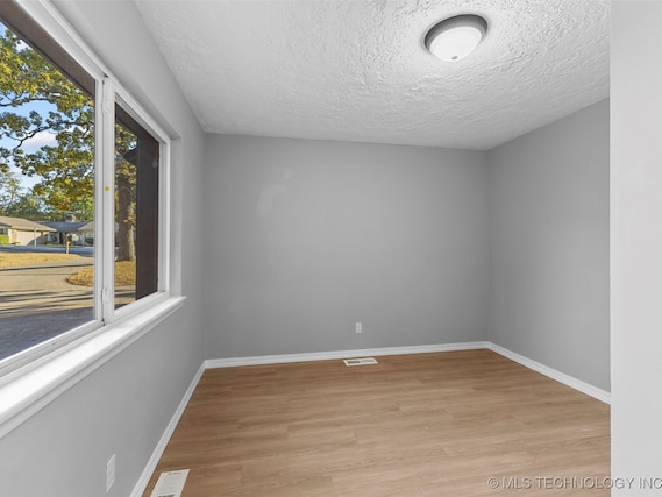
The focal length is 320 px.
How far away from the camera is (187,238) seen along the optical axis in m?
2.70

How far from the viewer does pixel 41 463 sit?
3.19 feet

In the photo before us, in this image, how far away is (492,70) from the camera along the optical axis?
88.2 inches

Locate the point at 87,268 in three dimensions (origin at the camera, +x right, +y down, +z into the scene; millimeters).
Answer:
(-1062, 86, 1407)

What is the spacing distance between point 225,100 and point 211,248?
1.50 m

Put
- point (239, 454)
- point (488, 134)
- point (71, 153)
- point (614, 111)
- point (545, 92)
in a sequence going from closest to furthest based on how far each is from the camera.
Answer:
1. point (614, 111)
2. point (71, 153)
3. point (239, 454)
4. point (545, 92)
5. point (488, 134)

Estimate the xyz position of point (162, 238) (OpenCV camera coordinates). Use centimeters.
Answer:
(-126, -8, 241)

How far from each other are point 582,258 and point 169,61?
365cm

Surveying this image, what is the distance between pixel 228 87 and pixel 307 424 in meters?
2.58

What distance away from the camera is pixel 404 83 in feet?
7.91

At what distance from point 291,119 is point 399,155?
1431 millimetres

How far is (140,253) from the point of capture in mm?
2053

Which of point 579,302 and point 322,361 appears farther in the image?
point 322,361

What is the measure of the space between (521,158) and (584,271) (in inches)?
54.1

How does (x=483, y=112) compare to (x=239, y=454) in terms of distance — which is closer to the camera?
(x=239, y=454)

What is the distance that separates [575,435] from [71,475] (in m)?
2.84

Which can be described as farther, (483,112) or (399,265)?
(399,265)

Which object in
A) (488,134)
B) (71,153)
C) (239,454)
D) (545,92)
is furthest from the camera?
(488,134)

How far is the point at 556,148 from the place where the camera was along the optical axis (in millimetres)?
3152

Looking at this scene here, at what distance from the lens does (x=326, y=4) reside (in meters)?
1.63

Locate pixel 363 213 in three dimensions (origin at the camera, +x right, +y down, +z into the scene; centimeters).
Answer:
(38, -40, 377)

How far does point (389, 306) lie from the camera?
151 inches

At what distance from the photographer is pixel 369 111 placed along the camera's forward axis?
291 cm
